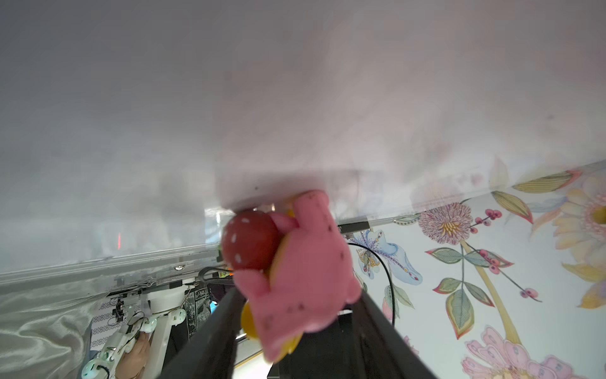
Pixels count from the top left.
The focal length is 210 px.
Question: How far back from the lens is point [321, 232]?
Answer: 73mm

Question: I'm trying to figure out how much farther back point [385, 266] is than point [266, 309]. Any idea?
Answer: 433mm

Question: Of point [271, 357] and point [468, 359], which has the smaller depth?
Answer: point [271, 357]

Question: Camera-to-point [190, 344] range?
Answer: 64mm

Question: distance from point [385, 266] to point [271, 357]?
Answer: 507mm

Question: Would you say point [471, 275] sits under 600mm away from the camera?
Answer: yes

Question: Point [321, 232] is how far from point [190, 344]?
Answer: 51mm

